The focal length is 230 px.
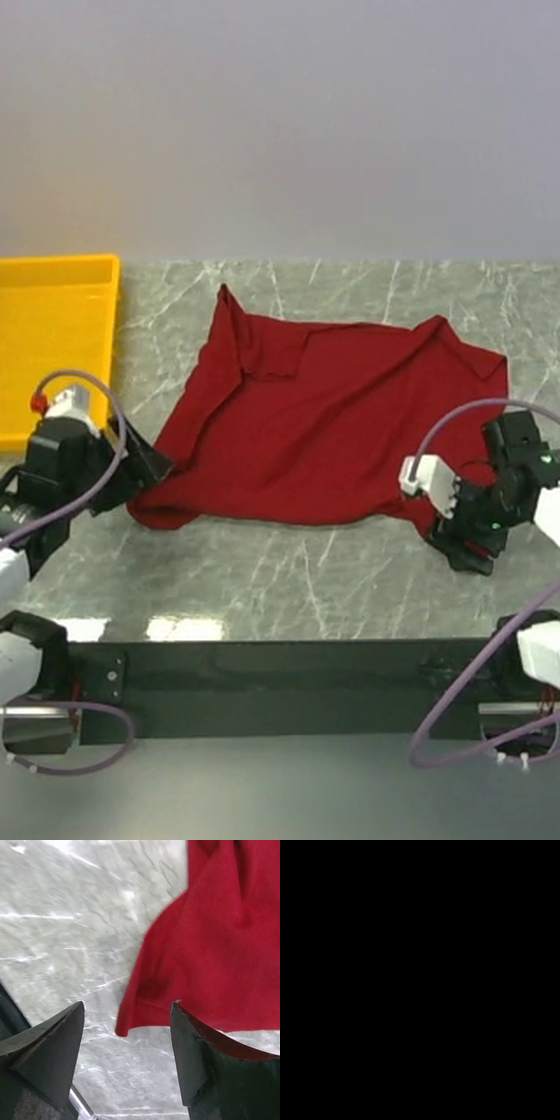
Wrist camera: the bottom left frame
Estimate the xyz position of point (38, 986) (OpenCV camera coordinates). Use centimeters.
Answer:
(-8.8, 0.5, 19.7)

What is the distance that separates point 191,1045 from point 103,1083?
7.55 inches

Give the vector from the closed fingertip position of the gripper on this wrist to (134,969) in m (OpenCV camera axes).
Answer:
(0.005, -0.026, 0.031)

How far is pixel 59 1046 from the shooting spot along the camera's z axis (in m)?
0.100

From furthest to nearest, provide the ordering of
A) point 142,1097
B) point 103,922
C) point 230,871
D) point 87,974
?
1. point 142,1097
2. point 87,974
3. point 103,922
4. point 230,871

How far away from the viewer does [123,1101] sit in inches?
10.40

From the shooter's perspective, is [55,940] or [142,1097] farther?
[142,1097]

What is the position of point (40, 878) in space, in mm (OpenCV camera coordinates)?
(-69, -71, 157)

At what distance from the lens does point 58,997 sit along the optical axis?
0.201m

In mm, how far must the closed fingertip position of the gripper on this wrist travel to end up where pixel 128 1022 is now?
52

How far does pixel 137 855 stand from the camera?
149 millimetres

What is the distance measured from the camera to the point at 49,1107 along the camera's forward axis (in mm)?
90

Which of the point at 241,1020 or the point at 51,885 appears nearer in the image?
the point at 51,885

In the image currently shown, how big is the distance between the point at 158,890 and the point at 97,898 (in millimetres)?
44

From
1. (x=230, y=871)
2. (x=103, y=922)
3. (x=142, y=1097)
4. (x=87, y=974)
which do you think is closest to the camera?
(x=230, y=871)

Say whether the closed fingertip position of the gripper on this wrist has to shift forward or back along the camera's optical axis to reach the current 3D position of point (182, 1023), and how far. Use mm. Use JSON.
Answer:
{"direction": "back", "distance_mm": 40}

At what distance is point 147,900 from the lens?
6.37 inches

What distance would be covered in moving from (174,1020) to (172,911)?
78 mm

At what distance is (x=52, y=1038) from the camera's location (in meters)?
0.092

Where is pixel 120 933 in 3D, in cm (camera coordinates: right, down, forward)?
(-1.5, -3.5, 17.3)

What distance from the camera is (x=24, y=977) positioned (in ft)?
0.634

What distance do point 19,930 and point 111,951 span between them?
0.240ft

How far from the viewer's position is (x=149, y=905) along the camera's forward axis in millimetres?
164

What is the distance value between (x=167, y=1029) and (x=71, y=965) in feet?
0.342

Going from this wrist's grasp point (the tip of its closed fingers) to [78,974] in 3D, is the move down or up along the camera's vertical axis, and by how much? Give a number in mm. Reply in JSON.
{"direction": "up", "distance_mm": 22}

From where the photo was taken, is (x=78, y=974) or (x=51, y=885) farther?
(x=78, y=974)

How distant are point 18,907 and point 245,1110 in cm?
18.1
